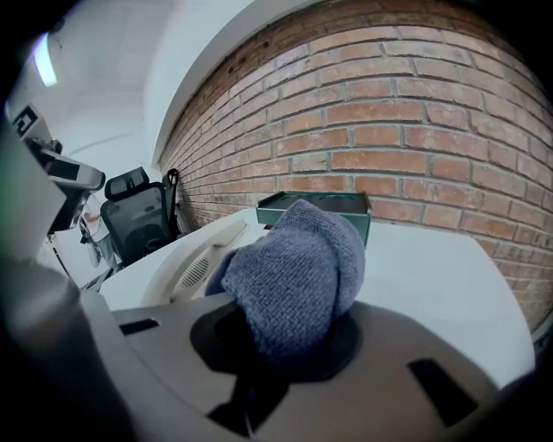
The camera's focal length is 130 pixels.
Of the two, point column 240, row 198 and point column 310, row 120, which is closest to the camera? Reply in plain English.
Going with point column 310, row 120.
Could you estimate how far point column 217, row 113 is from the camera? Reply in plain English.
Point column 217, row 113 sits about 0.477 m away.
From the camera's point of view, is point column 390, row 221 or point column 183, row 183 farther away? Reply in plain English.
That's point column 183, row 183.
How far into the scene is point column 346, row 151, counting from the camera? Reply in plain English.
Close to 0.280 m.
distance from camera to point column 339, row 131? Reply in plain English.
Depth: 0.270 m.
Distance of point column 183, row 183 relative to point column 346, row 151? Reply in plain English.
I get 1.352 m.
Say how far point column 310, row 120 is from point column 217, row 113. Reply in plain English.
Straight line: 0.483 m.
